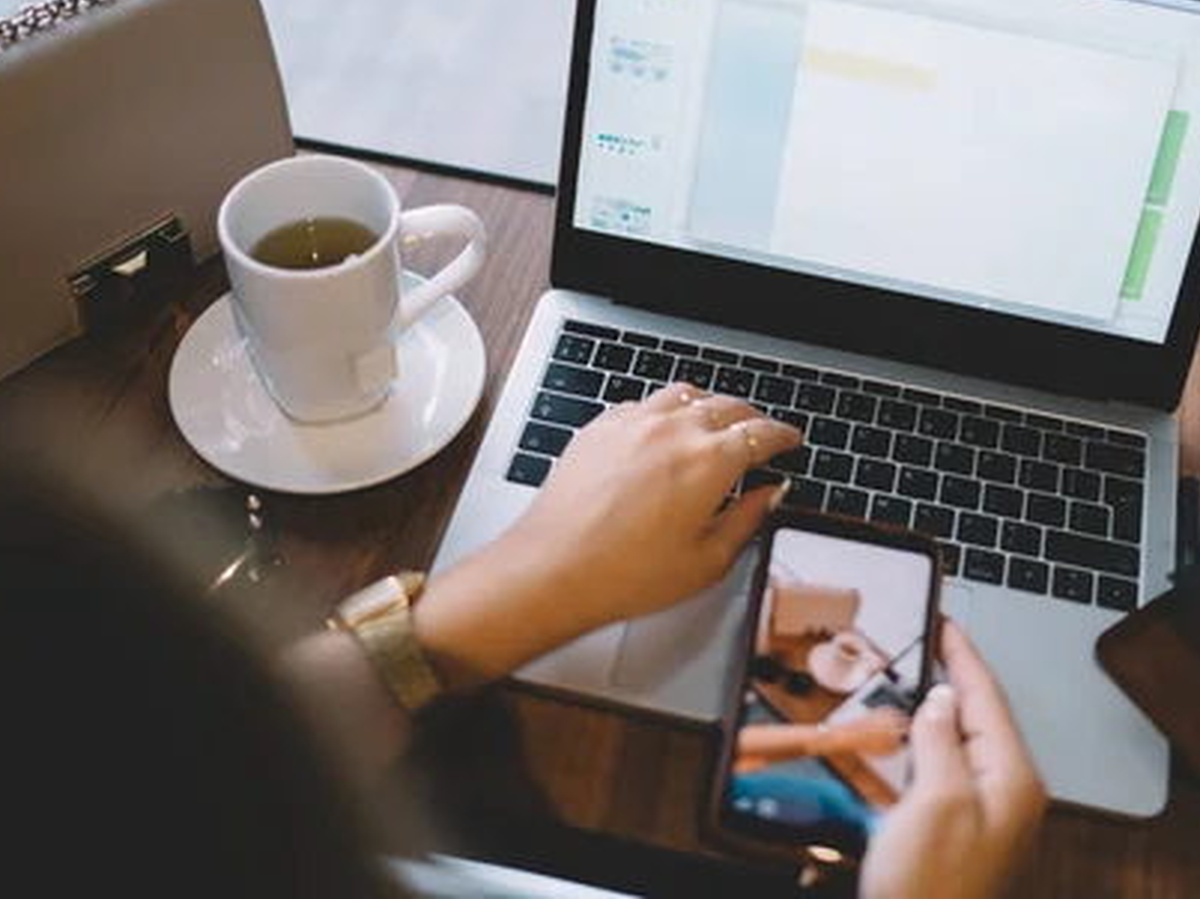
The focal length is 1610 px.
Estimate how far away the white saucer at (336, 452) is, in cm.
93.0
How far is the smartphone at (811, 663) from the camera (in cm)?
78.8
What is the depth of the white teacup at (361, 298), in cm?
88.6
